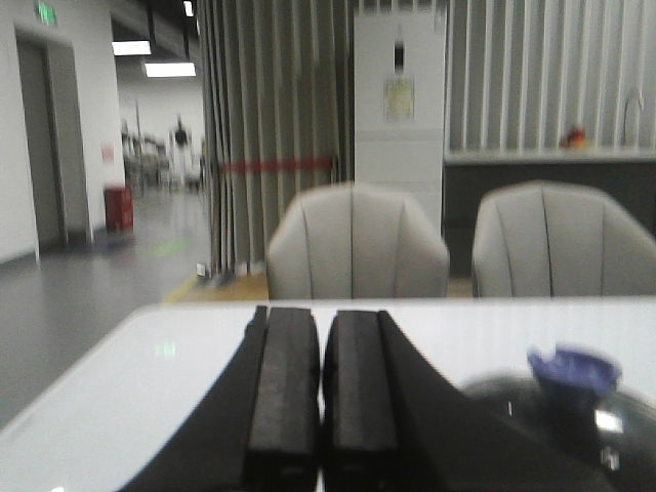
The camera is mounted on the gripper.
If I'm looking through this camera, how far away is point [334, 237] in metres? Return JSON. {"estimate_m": 1.39}
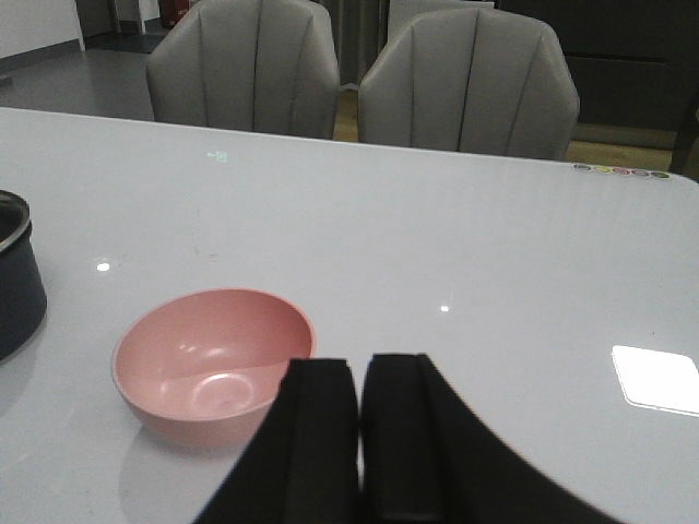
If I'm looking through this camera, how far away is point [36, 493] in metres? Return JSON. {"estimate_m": 0.33}
